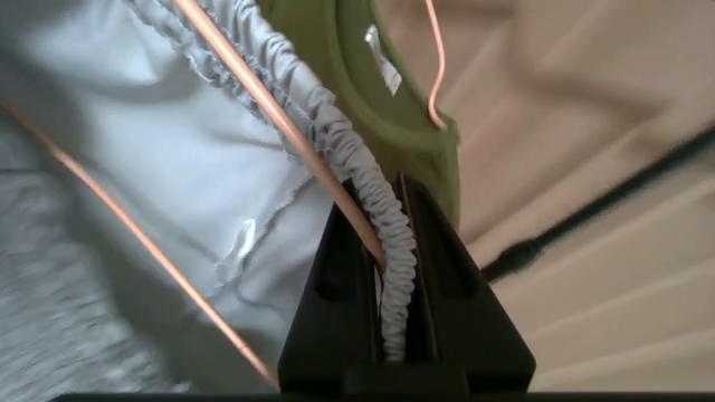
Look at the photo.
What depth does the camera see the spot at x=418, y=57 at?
Close to 20.2 in.
